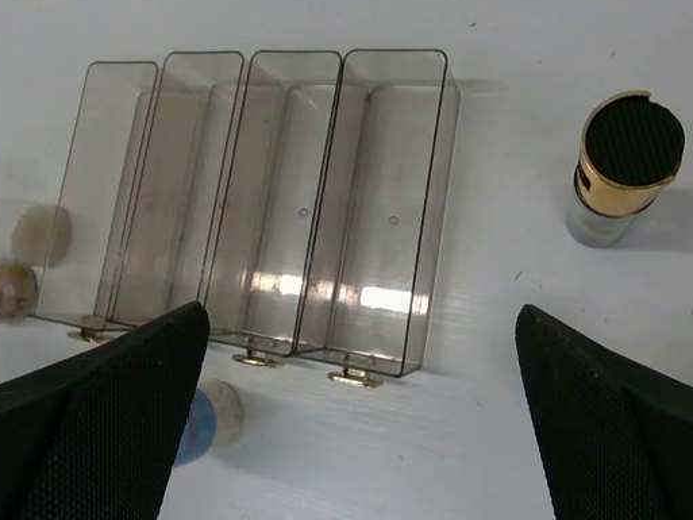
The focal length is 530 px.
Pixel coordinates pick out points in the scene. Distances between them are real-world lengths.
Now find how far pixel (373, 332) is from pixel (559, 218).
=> 16.4 cm
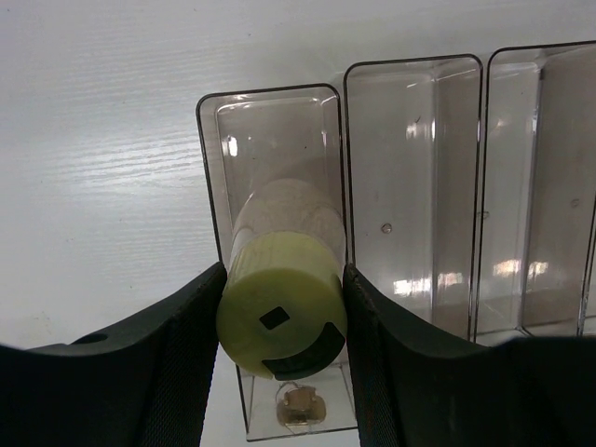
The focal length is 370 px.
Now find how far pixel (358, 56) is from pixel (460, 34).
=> 7.3 cm
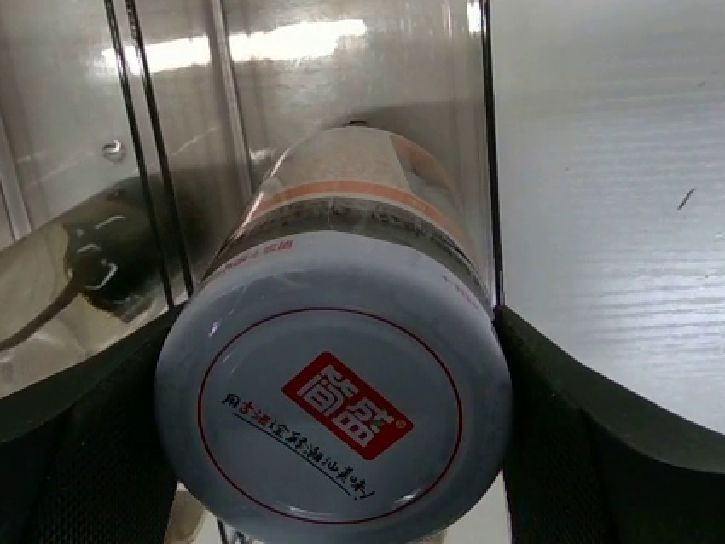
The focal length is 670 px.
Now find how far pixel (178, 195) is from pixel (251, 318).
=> 12.9 cm
